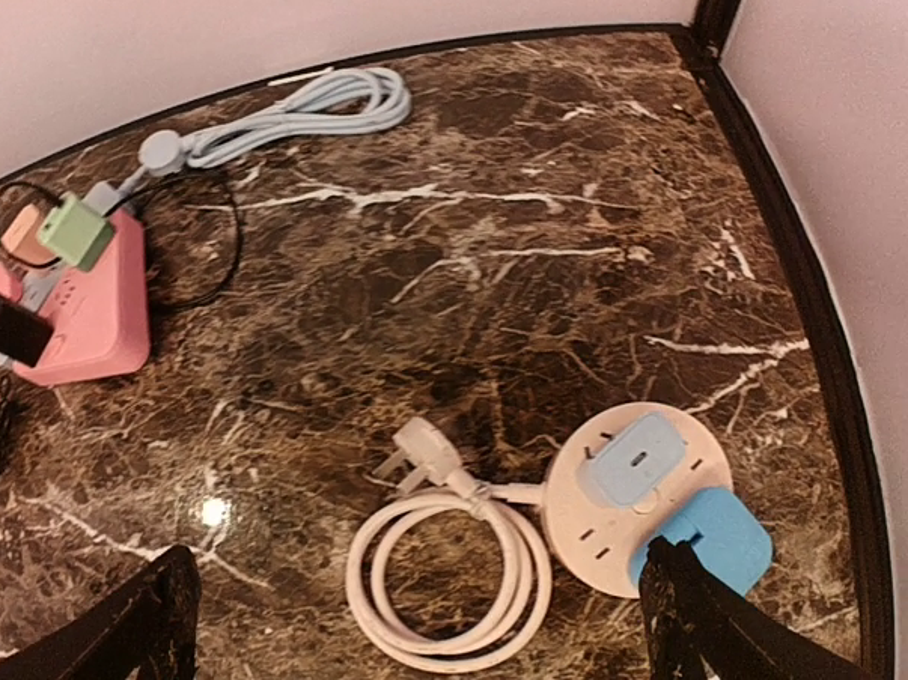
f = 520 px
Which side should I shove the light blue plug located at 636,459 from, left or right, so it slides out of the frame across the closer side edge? left
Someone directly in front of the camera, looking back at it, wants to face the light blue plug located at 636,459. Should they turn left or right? left
